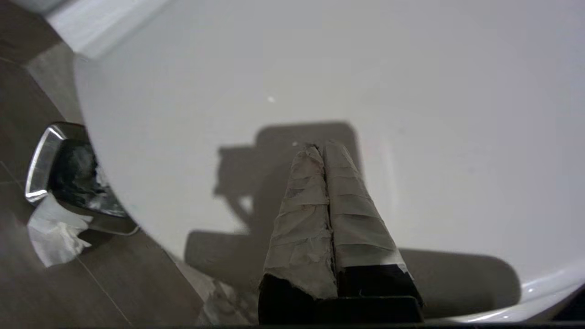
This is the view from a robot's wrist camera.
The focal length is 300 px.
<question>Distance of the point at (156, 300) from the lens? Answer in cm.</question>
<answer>From where the picture was taken, the point at (156, 300) is about 69.5 centimeters away.</answer>
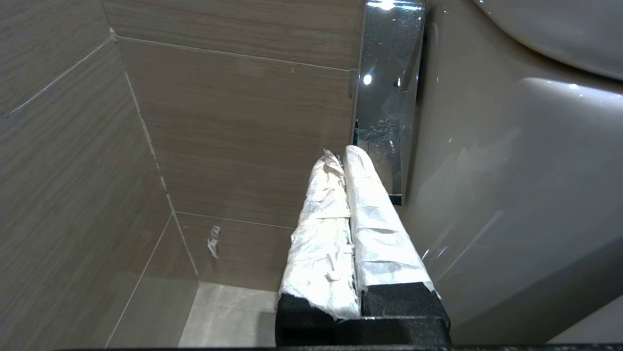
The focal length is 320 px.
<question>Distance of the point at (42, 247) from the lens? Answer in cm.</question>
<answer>From where the picture was taken, the point at (42, 247) is about 34.4 centimeters away.</answer>
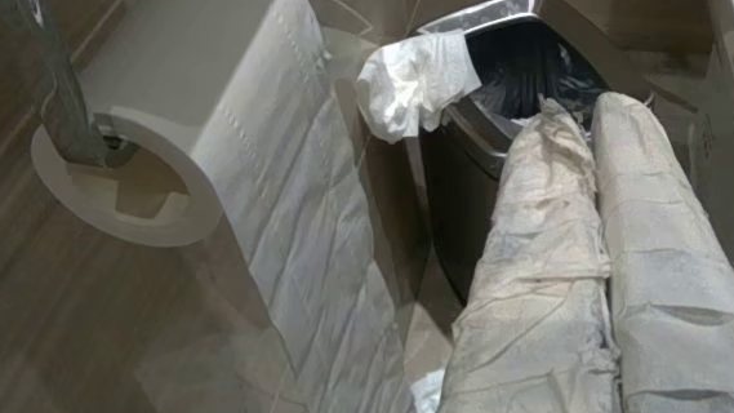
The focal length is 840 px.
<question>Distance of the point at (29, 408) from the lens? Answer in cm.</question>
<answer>From where the picture was taken, the point at (29, 408) is about 37.0 centimeters away.</answer>
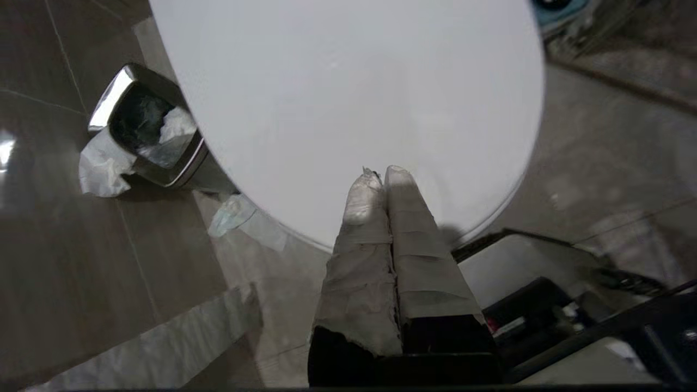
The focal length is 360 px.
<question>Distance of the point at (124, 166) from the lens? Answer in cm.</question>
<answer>From where the picture was taken, the point at (124, 166) is about 63.2 centimeters away.</answer>
